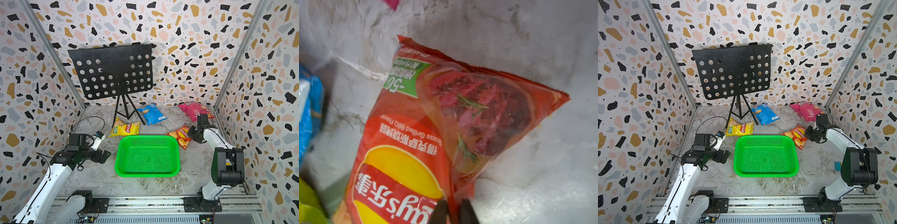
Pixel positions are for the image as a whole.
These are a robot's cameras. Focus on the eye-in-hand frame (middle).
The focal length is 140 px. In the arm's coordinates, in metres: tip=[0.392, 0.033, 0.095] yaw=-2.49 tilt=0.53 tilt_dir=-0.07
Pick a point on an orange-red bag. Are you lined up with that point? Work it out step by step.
Orange-red bag: at (408, 150)
Spot straight below the gripper: (454, 206)
Offset right in the picture ≈ -0.029 m
Offset up in the picture ≈ 0.035 m
Picture right, in the arm's axes = (cos(yaw), sin(yaw)) = (cos(-2.49), sin(-2.49)) = (-0.795, -0.606)
Picture up, in the arm's axes = (-sin(yaw), cos(yaw)) = (0.606, -0.795)
Move = offset right × picture right + offset up × picture up = -0.029 × (-0.795, -0.606) + 0.035 × (0.606, -0.795) = (0.044, -0.010) m
Goal = tip + move = (0.392, 0.033) + (0.044, -0.010) = (0.436, 0.023) m
Length of the move = √(0.044² + (-0.010)²) = 0.045 m
Lined up (within 0.02 m)? 0.045 ≥ 0.02, so no
